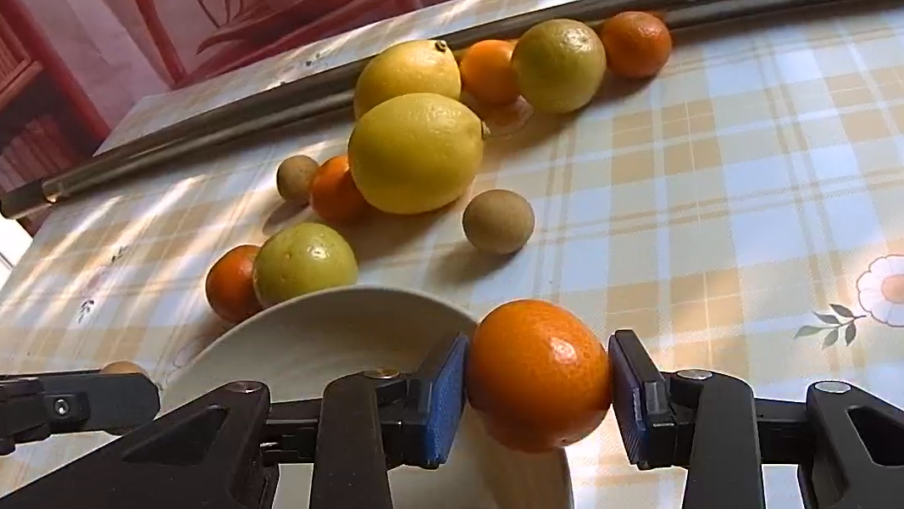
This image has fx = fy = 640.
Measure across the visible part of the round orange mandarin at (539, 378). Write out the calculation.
True size ≈ 3.2 cm
Endpoints: (539, 299), (539, 450)
Apparent size = 450 - 299 = 151 px
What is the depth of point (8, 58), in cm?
54.3
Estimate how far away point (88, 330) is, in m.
0.331
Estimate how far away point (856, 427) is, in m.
0.076
